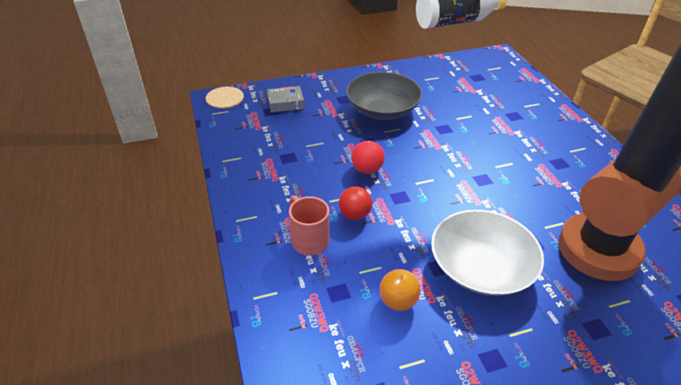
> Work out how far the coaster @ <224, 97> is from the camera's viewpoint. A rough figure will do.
1.33 meters.
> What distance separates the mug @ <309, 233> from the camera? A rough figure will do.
0.92 meters.
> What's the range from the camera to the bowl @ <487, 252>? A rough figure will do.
0.96 meters.
